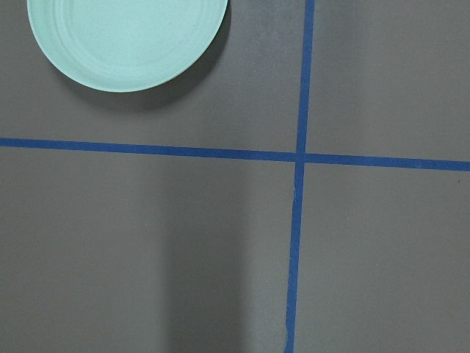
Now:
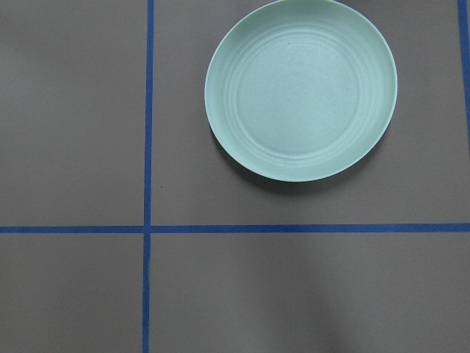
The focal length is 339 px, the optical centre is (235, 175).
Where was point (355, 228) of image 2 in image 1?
[182, 149]
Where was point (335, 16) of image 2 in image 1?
out of view
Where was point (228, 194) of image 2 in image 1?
[57, 108]
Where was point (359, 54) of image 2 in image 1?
out of view
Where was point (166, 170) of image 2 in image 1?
out of view
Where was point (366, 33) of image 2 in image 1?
out of view
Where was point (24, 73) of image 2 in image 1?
out of view
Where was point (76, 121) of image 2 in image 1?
out of view
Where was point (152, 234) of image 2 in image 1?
out of view
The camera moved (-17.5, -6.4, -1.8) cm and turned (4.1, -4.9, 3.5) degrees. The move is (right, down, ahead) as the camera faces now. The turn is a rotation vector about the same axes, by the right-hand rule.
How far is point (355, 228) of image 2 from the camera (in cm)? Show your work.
In image 1: (182, 149)
Lens distortion: small
With the camera's turn undone = (182, 149) rotated by (-4.1, 4.9, -3.5) degrees = (211, 176)
Disparity in x = 211 - 355 = -144 px
Pixels from centre = 211 - 235 = -24 px
Depth = (focal length · move right - pixels from centre · move ahead) / disparity = (339 · (-17.5) - (-24) · (-1.8)) / (-144) = (-5932.5 - 43.2) / (-144) = -5975.7 / (-144) = 41.5 cm
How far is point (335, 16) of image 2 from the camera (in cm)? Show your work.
In image 1: out of view, so can't triangulate
Depth by eye ≈ 42.5 cm
